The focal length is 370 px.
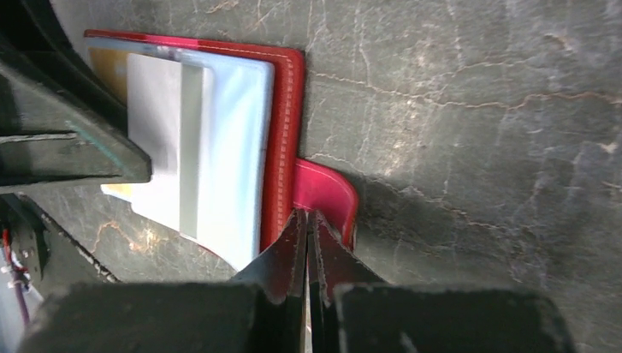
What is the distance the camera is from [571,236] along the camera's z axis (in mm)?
101

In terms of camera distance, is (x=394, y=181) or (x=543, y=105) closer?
(x=543, y=105)

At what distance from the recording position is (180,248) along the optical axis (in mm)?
222

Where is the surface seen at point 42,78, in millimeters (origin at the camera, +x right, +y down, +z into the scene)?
(-116, -42, 159)

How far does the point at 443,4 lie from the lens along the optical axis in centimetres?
10.6

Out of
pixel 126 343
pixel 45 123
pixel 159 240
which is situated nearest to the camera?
pixel 126 343

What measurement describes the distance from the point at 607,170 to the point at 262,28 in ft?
0.405

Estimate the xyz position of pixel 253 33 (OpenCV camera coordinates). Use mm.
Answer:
(-23, -58, 150)

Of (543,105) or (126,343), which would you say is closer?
(126,343)

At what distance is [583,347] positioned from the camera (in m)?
0.106

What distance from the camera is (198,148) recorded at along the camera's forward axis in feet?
0.562

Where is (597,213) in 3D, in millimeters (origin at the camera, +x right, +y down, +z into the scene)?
(76, 10, 96)

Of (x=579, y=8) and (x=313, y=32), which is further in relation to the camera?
(x=313, y=32)

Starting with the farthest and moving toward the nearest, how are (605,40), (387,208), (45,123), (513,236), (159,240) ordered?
(159,240), (45,123), (387,208), (513,236), (605,40)

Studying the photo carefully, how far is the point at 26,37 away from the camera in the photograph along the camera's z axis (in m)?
0.179

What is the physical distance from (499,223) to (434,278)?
31 mm

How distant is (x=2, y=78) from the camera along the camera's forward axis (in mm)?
156

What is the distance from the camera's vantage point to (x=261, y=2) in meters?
0.144

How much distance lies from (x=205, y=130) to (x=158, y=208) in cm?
5.9

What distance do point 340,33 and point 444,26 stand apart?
0.035m

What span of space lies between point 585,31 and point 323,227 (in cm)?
8.7

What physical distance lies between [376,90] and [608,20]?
0.062m

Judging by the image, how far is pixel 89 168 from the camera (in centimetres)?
17.2
